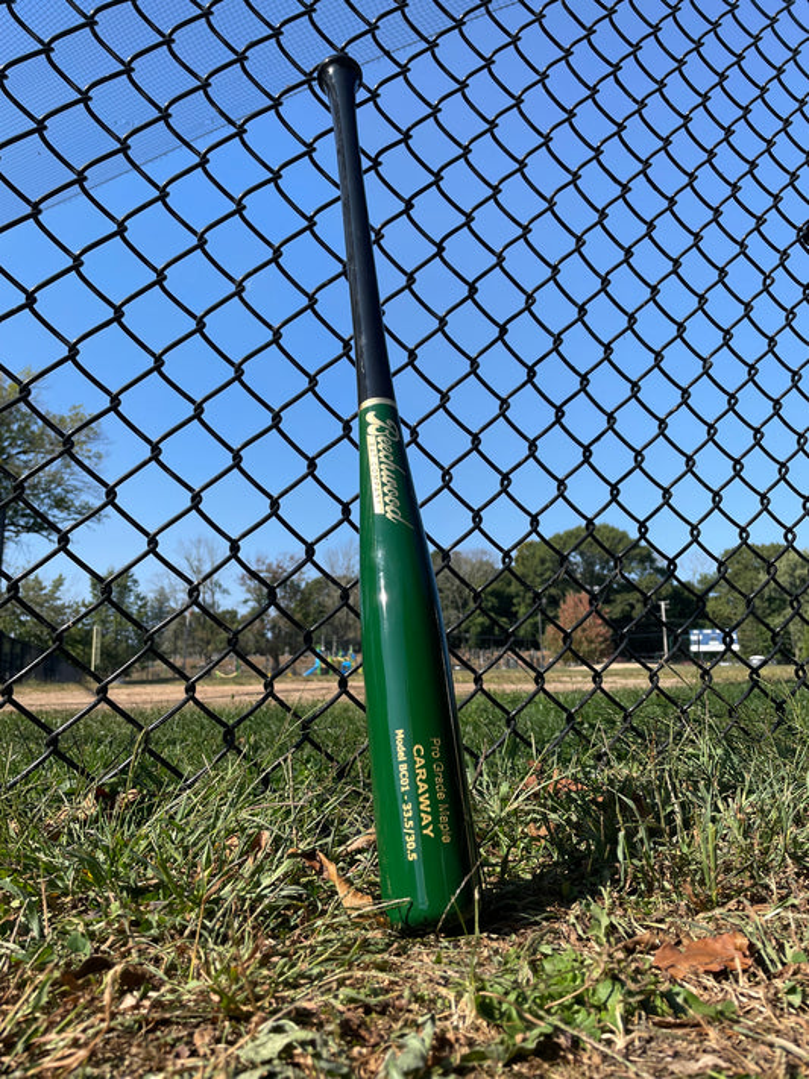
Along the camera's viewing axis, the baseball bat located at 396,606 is 86.4 centimetres out.
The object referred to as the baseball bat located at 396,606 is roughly 75.7 centimetres long.
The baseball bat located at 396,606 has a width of 6.3 centimetres.
